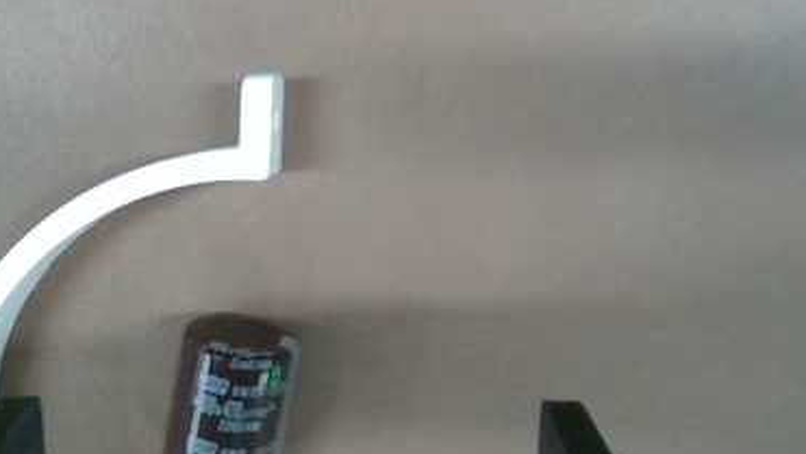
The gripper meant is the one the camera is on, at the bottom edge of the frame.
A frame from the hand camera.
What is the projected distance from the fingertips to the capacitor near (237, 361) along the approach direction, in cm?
4.3 cm
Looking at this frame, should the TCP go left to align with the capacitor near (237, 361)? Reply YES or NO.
YES
